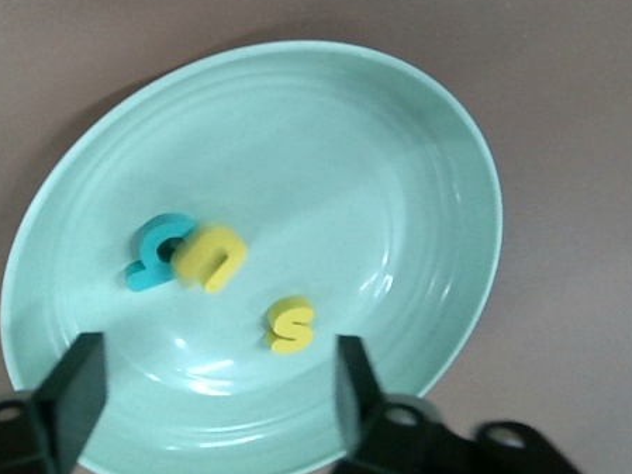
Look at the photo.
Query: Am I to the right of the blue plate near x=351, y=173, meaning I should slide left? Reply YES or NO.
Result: NO
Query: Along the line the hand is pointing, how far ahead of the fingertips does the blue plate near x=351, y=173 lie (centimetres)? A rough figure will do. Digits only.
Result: 6
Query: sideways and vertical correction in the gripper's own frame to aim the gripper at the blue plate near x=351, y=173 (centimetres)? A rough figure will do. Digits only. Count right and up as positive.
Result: (5, 5)
